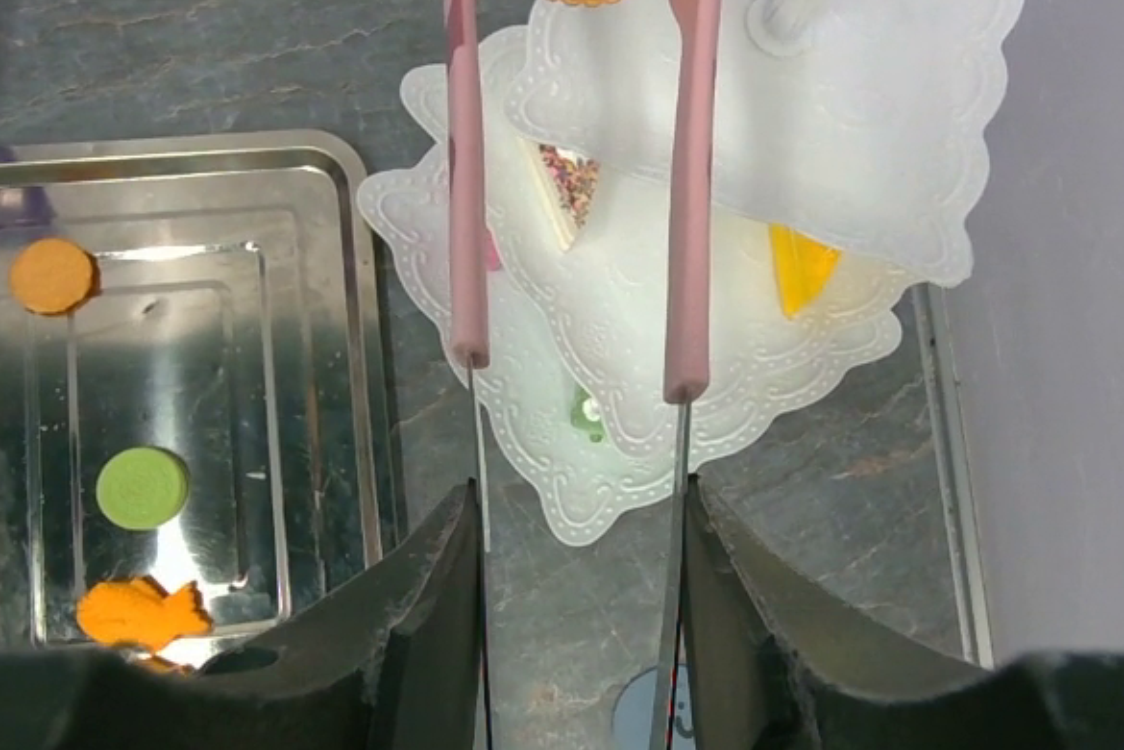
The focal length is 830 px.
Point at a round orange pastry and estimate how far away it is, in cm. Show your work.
Position in the image: (52, 270)
Opposite edges: (24, 305), (81, 248)
Size in pixels = sqrt((81 - 24)**2 + (305 - 248)**2) = 81 px
Real size ~ 4.4 cm
Depth = focal length * real size / size in pixels = 830 * 4.4 / 81 = 45.1 cm
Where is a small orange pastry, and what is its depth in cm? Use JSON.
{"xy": [139, 616], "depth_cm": 43.4}
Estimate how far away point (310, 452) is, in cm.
47.2
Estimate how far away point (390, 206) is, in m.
0.48
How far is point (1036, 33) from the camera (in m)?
0.47
